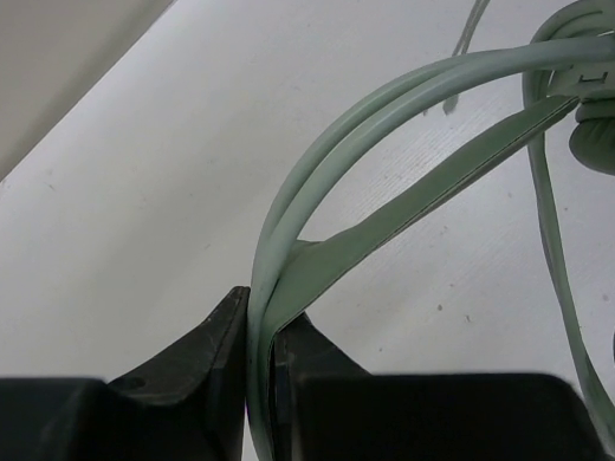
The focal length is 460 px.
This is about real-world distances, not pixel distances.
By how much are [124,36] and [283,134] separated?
257mm

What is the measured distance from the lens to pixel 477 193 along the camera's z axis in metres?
0.472

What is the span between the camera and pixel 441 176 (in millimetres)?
122

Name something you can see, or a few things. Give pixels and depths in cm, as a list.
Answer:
- headband [381, 110]: 12.7 cm

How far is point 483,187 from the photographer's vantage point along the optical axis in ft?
1.547

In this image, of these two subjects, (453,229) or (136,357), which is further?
(136,357)

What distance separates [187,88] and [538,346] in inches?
18.76

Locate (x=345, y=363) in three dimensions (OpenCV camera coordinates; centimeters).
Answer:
(0.7, 2.4, 8.4)

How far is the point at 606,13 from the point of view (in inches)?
4.76

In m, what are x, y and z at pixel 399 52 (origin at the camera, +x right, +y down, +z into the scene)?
(0.100, -0.195, 0.518)

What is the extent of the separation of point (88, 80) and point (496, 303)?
1.810 ft

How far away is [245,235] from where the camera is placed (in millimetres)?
510

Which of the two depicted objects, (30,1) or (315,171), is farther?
(30,1)

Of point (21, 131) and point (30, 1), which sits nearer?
point (30, 1)

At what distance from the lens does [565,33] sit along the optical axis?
5.16 inches

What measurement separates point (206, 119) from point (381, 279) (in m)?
0.277

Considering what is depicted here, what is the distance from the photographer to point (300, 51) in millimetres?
542

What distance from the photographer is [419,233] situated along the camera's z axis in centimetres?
47.5
